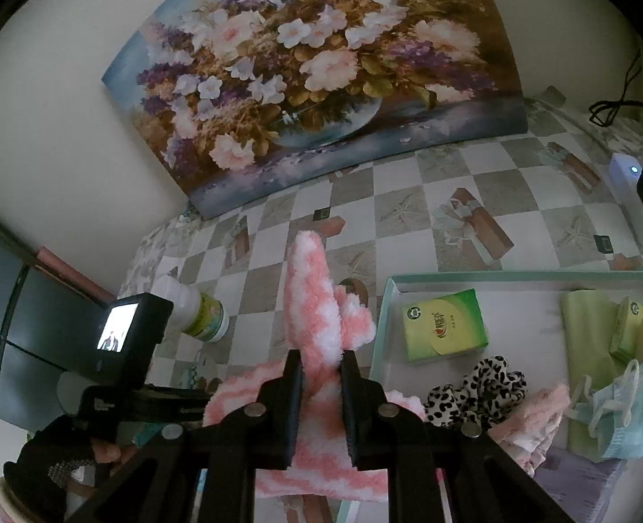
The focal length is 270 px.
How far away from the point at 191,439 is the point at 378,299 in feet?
0.70

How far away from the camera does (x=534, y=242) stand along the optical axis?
0.658ft

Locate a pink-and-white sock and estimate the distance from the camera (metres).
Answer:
(313, 293), 0.129 metres

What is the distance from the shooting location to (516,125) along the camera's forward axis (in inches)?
10.57

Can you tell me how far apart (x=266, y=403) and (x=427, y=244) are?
8.94 inches

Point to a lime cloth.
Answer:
(587, 342)

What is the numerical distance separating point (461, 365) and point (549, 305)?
9.6 centimetres

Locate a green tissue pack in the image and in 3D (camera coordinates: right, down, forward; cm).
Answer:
(445,327), at (9.4, 4.8, 18.5)

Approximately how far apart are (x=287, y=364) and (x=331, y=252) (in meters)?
0.22

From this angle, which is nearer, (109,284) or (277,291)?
(277,291)

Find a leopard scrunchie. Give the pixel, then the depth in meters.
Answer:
(476,391), 0.150 meters

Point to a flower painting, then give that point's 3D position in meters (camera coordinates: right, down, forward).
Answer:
(313, 85), at (-0.010, -0.236, 0.308)

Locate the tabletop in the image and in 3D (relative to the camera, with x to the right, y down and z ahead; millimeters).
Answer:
(401,187), at (98, -92, 315)

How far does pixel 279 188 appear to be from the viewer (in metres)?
0.44

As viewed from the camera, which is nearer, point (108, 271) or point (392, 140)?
point (392, 140)

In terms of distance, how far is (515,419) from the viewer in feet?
0.32

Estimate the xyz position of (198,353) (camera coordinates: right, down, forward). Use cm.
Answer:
(-17.4, 12.7, 34.0)

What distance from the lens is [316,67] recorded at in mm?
289

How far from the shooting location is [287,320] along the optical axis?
0.430 ft

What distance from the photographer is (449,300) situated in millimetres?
195

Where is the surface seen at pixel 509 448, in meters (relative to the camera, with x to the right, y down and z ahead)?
(0.100, 0.094, 0.091)

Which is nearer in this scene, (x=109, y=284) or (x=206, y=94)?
(x=206, y=94)

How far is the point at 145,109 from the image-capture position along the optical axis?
353 millimetres
